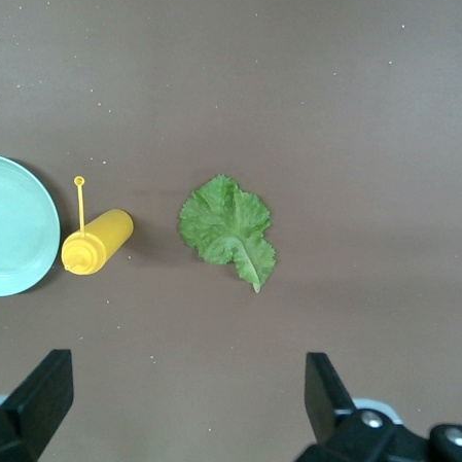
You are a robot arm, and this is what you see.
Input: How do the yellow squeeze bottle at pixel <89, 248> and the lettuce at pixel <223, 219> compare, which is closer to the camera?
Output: The yellow squeeze bottle
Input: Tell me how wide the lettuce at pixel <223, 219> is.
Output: About 14.4 centimetres
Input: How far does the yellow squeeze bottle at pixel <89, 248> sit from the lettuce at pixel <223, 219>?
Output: About 19.8 centimetres
